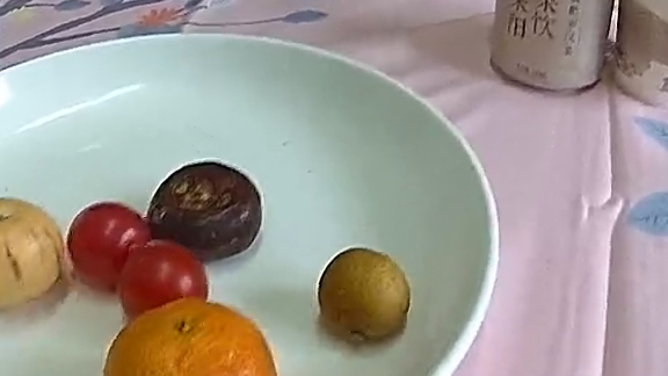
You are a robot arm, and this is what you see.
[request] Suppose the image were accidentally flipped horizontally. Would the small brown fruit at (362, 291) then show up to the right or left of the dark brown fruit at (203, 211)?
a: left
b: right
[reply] a: left
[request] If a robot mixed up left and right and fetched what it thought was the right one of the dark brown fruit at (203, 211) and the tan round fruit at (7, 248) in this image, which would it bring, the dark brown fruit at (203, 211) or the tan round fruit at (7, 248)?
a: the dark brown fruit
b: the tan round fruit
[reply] b: the tan round fruit
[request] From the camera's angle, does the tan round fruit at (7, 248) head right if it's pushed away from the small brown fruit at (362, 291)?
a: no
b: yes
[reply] a: no
